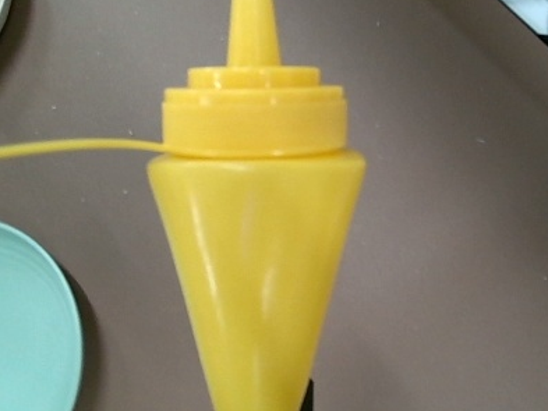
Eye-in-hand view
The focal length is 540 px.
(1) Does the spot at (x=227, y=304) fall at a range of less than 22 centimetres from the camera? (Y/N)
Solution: Y.
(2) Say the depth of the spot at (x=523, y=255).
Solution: 34.6 centimetres.
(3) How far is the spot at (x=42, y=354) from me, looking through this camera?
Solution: 37.5 centimetres.
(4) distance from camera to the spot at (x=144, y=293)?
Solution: 38.4 centimetres.
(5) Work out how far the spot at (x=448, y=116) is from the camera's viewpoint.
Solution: 37.8 centimetres.
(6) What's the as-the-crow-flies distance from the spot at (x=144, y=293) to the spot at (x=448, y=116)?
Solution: 24.9 centimetres.
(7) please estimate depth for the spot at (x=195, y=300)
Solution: 9.8 centimetres.
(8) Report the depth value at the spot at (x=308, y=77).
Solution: 9.7 centimetres.
